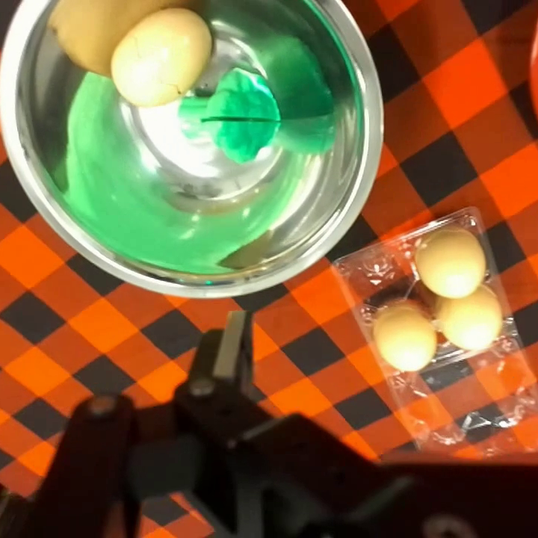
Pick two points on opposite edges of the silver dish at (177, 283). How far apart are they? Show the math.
Physical size ~ 20.0 cm
Opposite edges: (6, 149), (379, 149)
Size in the image = 379 - 6 = 373 px
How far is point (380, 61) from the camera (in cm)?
34.1
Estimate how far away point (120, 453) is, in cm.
9.5
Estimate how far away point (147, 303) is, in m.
0.434
